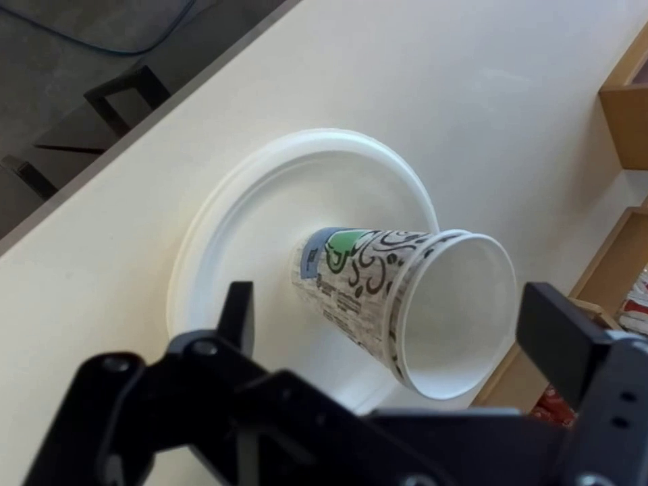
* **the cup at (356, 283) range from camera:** 27cm
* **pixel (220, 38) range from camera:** 116cm
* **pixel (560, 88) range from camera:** 49cm
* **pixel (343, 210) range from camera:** 36cm
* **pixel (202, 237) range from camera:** 28cm
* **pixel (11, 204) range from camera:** 97cm
